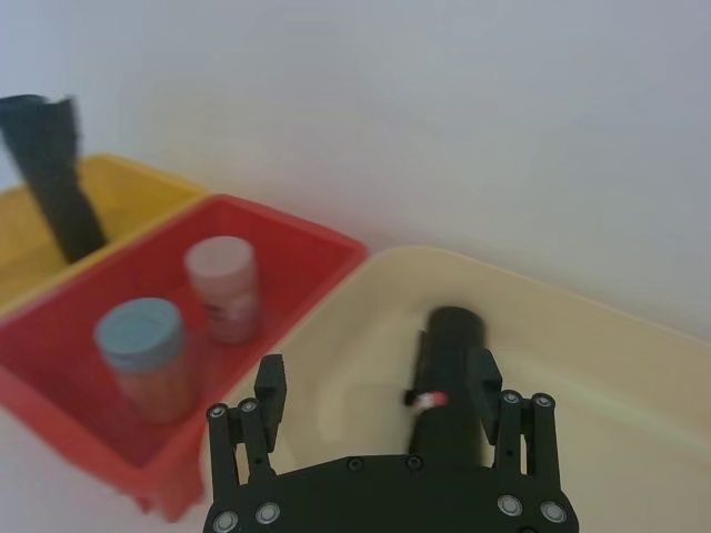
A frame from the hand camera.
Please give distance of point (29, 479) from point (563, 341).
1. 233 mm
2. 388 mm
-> 2
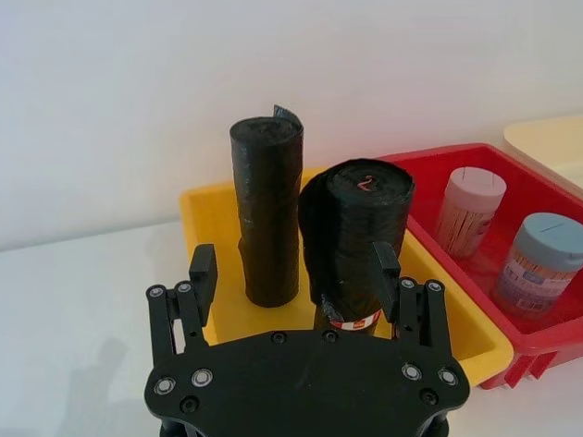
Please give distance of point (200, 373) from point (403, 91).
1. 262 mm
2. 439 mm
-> 2
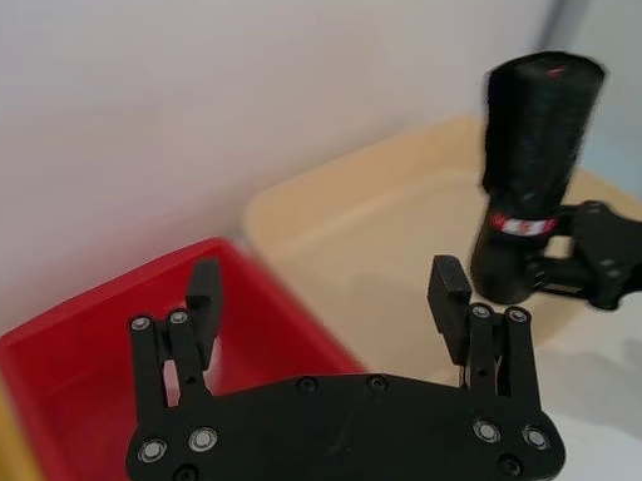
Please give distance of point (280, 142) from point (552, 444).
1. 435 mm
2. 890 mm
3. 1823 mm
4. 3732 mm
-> 1
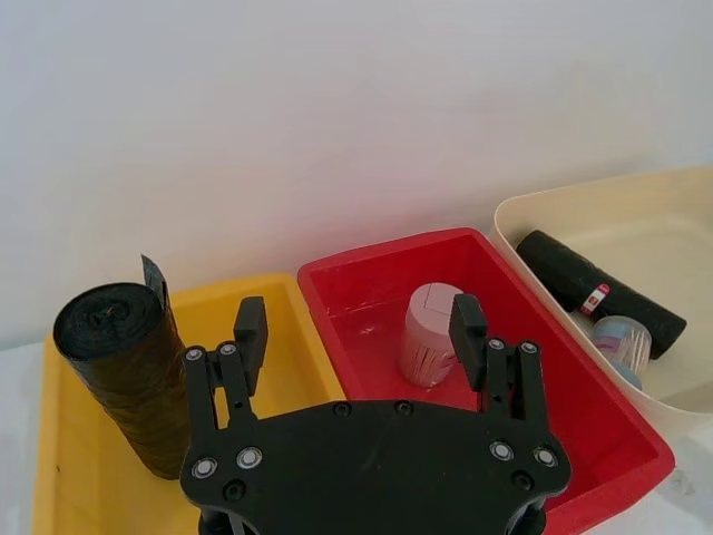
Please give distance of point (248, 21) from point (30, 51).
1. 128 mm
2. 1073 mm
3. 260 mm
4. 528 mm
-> 1
